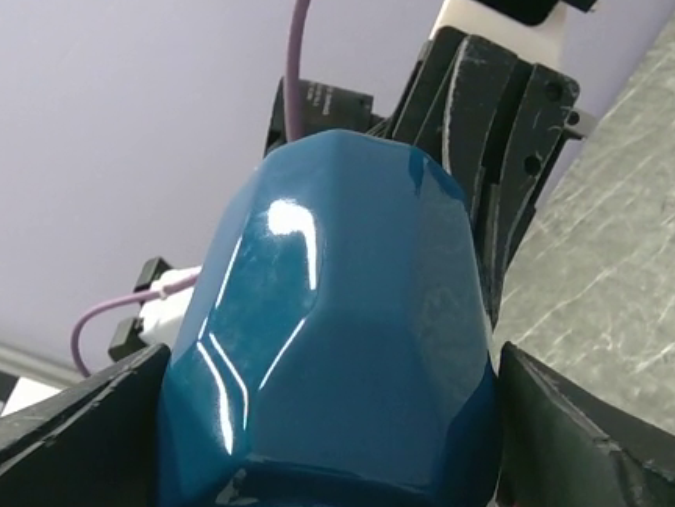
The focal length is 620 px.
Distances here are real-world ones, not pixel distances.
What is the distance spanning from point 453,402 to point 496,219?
0.112 metres

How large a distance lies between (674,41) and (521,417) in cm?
78.7

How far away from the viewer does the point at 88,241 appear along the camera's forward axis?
2.538 ft

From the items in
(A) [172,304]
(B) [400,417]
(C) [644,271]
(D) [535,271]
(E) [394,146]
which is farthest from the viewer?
(D) [535,271]

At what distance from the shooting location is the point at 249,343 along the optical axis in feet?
0.392

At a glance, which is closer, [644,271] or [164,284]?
[164,284]

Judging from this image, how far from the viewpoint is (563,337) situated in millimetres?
691

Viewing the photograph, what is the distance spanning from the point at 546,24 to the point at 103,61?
1.908ft

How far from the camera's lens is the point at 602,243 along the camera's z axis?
0.704m

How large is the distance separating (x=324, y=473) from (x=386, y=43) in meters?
0.713

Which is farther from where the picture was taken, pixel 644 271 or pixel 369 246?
pixel 644 271

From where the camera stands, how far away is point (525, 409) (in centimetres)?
12.1

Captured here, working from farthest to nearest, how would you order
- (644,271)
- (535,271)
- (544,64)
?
(535,271) → (644,271) → (544,64)

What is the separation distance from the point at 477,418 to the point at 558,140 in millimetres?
171

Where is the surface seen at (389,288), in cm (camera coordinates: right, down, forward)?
(1.1, 0.7, 12.7)

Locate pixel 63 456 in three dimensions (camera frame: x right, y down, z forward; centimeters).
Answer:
(-4.3, 3.2, 9.6)

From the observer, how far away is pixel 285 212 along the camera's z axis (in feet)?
0.486

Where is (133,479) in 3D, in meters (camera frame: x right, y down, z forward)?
(-0.041, 0.046, 0.123)

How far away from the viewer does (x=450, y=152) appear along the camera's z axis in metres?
0.228

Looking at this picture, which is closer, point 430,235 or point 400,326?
point 400,326

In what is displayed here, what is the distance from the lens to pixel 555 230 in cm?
79.6

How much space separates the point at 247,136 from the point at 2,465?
0.699 meters

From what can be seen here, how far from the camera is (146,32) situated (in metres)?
0.701
